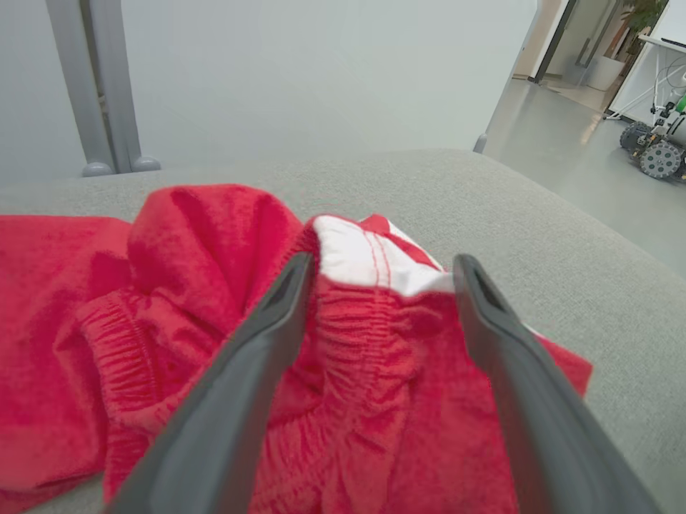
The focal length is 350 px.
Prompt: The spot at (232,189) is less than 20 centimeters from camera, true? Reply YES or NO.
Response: YES

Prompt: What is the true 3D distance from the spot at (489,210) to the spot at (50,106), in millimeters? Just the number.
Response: 599

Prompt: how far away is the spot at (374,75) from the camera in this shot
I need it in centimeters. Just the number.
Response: 72.2

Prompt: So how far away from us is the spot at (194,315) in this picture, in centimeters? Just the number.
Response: 12.8

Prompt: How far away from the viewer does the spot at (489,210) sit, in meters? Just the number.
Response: 0.389

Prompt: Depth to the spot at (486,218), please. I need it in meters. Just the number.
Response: 0.372

